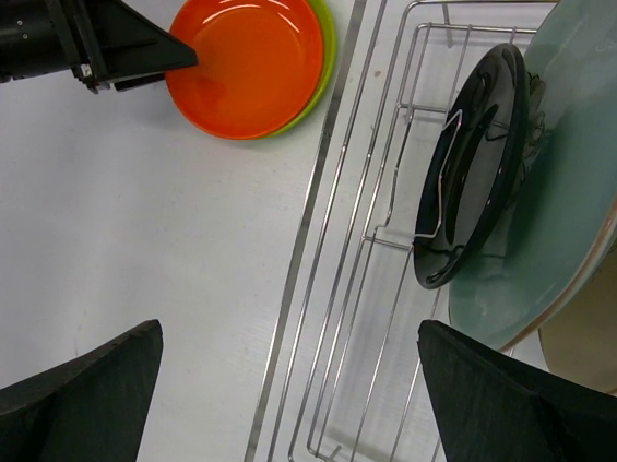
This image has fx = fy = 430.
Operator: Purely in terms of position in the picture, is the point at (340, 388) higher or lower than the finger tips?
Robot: The point at (340, 388) is lower in the picture.
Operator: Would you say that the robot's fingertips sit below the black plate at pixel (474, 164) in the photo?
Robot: Yes.
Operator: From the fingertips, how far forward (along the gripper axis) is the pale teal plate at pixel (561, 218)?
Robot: Estimated 5.1 centimetres.
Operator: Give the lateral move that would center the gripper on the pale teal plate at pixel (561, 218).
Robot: About 11.5 centimetres right.
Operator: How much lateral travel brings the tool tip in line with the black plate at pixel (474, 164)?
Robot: It's 10.3 centimetres right.
